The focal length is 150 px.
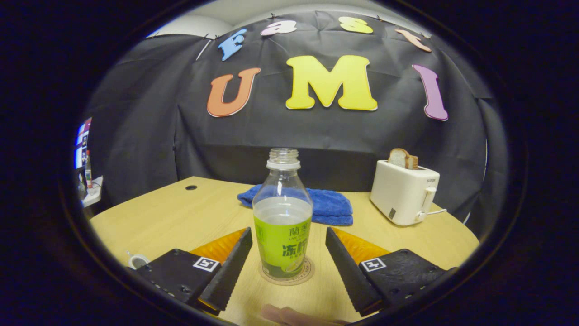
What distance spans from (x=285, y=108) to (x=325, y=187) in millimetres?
403

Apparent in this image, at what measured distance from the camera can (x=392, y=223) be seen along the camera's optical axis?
0.301m

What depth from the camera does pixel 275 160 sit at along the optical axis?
0.139 m

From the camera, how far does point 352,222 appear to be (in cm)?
32.7

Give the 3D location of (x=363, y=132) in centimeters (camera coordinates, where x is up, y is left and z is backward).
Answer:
(14.3, -26.7, -47.5)

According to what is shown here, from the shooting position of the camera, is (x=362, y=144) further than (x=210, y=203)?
Yes

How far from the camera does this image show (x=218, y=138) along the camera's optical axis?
679 millimetres

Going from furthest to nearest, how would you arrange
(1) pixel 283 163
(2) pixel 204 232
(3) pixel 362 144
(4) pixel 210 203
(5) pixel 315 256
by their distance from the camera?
(3) pixel 362 144, (4) pixel 210 203, (2) pixel 204 232, (5) pixel 315 256, (1) pixel 283 163

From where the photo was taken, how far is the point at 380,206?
384mm

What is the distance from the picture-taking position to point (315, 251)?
24.0 centimetres

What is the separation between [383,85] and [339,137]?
328mm

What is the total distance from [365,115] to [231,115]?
0.609 metres

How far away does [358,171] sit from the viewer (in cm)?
51.5

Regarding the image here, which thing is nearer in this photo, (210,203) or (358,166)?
(210,203)

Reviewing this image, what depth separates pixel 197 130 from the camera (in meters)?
0.726

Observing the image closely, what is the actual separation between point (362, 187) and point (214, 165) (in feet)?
2.444

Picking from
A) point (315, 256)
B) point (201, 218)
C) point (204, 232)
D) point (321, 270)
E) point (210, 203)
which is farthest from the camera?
point (210, 203)

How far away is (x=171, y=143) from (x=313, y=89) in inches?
38.02

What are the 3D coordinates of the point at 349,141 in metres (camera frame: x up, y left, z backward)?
(0.107, -0.215, -0.498)

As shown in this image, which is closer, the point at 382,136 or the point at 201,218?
the point at 201,218

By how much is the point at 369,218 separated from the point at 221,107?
33.88 inches

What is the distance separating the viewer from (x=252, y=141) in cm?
62.2

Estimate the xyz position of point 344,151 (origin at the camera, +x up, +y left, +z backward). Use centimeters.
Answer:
(6.4, -19.4, -51.0)
